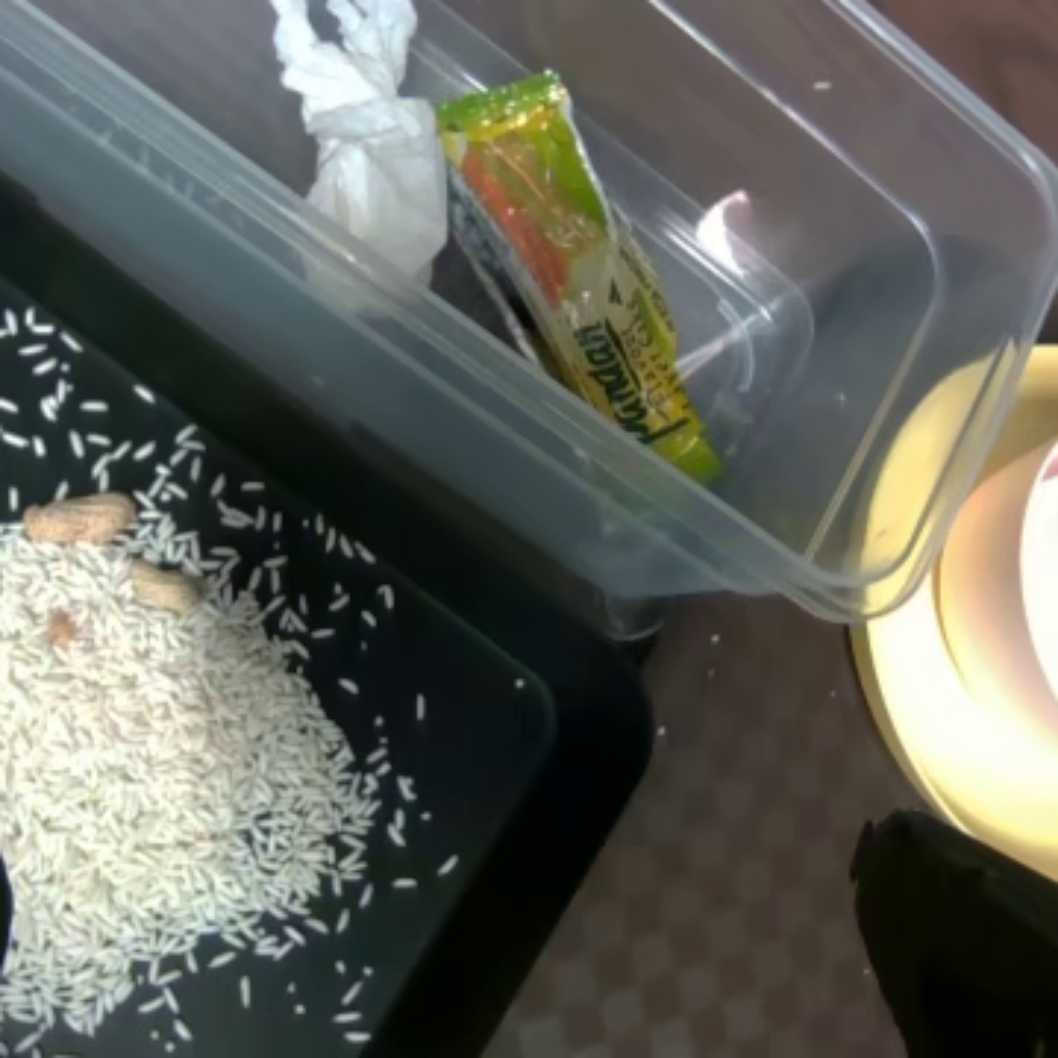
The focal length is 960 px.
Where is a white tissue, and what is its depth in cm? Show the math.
Location: (380, 186)
Endpoints: (318, 147), (434, 124)
Span in pixels = sqrt((434 - 318)^2 + (147 - 124)^2) = 118 px
Actual span ≈ 3.3 cm
Distance from the camera = focal length * actual span / span in pixels = 960 * 3.3 / 118 = 26.8 cm
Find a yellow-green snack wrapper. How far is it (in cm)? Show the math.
Location: (545, 236)
Endpoints: (531, 315), (644, 259)
Span in pixels = sqrt((644 - 531)^2 + (315 - 259)^2) = 126 px
Actual span ≈ 3.8 cm
Distance from the camera = focal length * actual span / span in pixels = 960 * 3.8 / 126 = 29.0 cm
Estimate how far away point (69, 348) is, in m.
0.259
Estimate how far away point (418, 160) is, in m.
0.253
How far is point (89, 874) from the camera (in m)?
0.238
